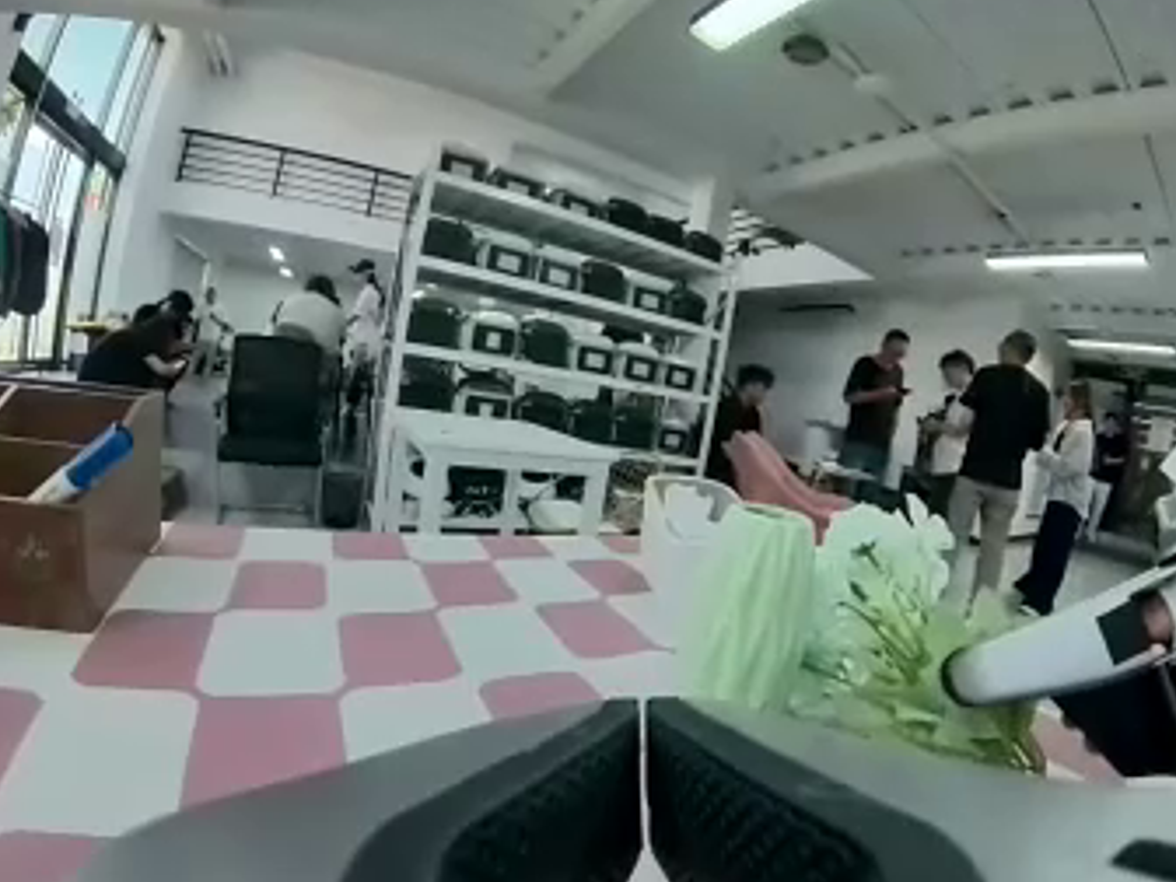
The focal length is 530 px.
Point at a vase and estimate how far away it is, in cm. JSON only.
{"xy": [754, 603], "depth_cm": 20.3}
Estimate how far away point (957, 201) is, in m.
3.490
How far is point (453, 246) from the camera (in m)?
2.458
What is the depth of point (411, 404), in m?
2.532
